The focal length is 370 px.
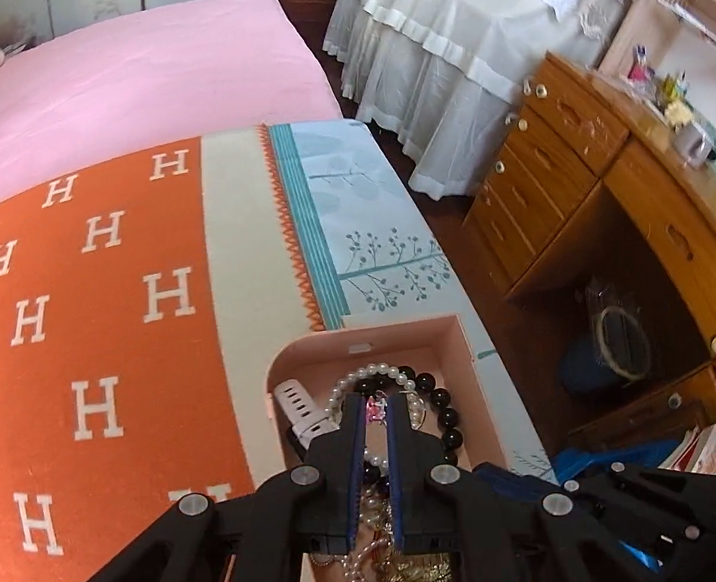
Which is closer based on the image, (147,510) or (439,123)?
(147,510)

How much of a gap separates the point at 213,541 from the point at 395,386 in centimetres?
20.9

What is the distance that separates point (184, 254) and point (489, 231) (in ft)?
3.879

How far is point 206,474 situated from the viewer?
0.759 ft

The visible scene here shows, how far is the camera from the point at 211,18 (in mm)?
1166

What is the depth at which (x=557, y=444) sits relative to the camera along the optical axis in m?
0.991

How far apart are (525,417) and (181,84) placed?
1.058 meters

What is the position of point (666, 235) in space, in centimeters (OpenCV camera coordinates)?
(74.2, -14.8, 64.8)

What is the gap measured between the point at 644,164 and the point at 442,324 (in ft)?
2.761

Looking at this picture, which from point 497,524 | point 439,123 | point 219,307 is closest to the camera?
point 497,524

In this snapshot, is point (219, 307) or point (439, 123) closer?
point (219, 307)

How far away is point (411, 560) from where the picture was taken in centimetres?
20.0

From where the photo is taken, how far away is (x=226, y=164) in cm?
39.9

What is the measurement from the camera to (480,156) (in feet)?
4.296

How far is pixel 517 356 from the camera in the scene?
1.153m

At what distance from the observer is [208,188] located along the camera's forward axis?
14.70 inches

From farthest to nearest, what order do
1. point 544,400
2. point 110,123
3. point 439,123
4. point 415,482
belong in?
point 439,123 > point 544,400 > point 110,123 > point 415,482

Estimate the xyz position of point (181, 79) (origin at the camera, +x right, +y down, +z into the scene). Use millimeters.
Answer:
(-499, -591, 813)

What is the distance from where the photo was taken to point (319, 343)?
244 mm

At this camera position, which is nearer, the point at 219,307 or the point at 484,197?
the point at 219,307

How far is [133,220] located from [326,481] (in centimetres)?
38.5

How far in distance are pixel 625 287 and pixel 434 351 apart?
4.066ft

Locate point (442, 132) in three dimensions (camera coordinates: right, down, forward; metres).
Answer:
(0.325, -0.629, 1.323)
